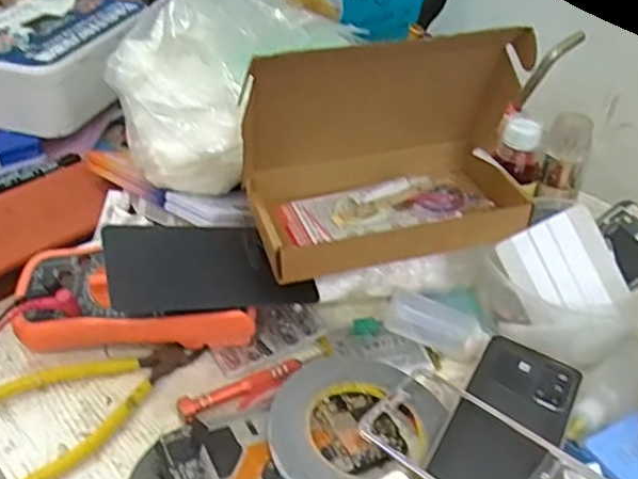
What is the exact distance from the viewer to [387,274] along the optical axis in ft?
1.763

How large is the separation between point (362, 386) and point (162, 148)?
25.4cm

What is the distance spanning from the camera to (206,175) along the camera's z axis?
0.557 m

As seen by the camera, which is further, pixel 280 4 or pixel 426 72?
pixel 280 4

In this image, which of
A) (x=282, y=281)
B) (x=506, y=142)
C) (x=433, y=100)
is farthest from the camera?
(x=506, y=142)

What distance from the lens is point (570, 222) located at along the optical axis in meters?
0.498

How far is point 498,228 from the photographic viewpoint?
1.639 ft

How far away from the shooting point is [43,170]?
0.677 m

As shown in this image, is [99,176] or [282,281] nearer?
[282,281]

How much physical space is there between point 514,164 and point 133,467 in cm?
42.8

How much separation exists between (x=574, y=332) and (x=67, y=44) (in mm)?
579

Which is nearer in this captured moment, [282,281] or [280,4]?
[282,281]

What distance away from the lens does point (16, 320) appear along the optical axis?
476 millimetres

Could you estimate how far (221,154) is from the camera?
54.6cm

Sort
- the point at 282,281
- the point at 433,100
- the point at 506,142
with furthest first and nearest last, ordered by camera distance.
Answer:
the point at 506,142 > the point at 433,100 > the point at 282,281

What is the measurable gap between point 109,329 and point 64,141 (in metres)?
0.310

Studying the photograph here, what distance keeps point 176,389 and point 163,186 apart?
0.177 metres

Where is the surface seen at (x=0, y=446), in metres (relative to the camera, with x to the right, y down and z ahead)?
(-0.212, 0.138, 0.433)

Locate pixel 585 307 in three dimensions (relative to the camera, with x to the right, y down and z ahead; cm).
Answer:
(20.0, 5.1, 49.0)

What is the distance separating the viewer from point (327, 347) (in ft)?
1.693

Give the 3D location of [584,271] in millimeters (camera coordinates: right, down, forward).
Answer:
(202, 24, 497)

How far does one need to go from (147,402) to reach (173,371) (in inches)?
1.27

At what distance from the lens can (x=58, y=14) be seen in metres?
0.769
